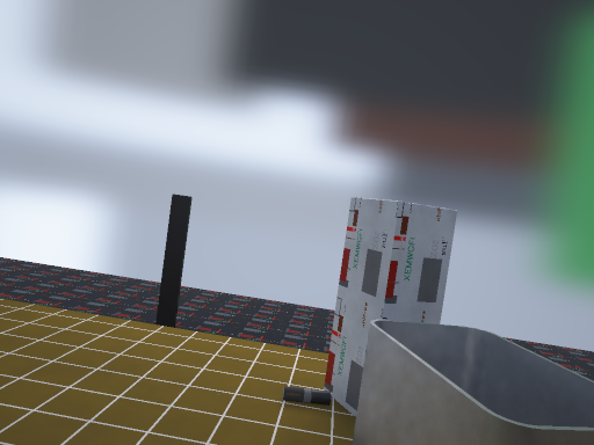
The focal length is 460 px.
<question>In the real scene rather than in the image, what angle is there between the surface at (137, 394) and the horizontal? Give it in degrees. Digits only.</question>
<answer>0</answer>
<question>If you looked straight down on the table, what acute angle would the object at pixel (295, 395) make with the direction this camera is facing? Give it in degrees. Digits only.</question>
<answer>86</answer>
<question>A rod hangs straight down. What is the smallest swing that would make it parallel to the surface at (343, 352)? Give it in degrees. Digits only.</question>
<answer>0</answer>
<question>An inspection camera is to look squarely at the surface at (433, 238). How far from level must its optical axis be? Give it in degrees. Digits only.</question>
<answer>0</answer>
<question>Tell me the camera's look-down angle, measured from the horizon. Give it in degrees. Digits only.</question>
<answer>2</answer>
